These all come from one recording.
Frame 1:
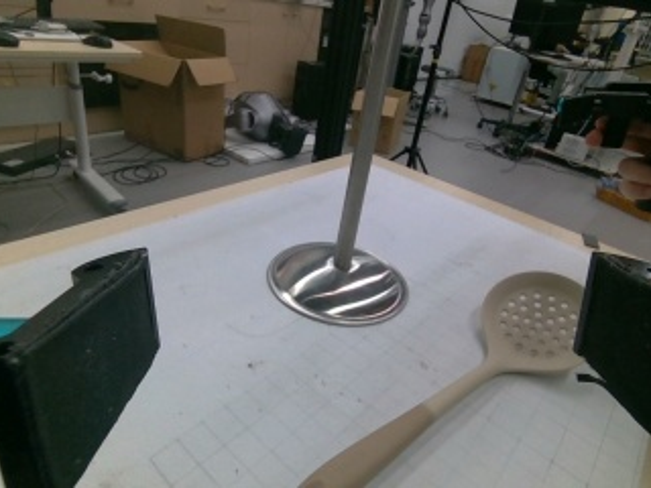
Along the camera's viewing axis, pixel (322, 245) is 1.7 ft out.
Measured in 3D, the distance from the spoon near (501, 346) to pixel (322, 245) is 0.7 ft.
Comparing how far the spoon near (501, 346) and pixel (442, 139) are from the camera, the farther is pixel (442, 139).
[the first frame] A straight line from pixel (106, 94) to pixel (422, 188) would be 7.7 ft long.
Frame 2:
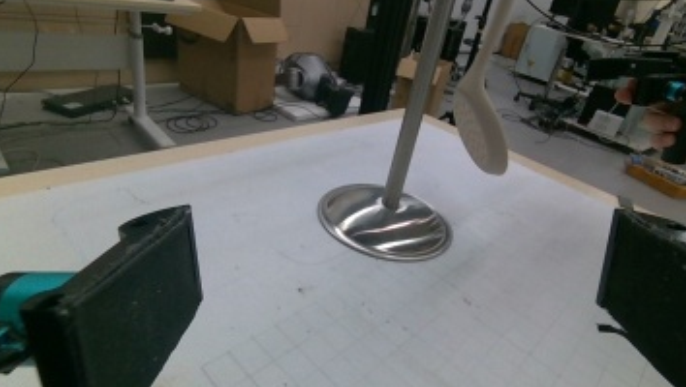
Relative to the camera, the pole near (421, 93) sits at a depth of 1.3 ft.
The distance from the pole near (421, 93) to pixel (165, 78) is 8.5 ft.
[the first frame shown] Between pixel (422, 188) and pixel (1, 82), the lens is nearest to pixel (422, 188).
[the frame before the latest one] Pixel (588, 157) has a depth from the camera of 10.7 ft.
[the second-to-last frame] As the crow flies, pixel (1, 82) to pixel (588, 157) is 11.9 ft.
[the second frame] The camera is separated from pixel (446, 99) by 11.0 ft.
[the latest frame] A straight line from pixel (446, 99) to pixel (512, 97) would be 3.0 ft long.
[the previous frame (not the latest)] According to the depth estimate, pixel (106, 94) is 8.1 ft from the camera.
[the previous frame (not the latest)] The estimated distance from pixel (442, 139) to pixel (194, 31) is 6.7 ft.
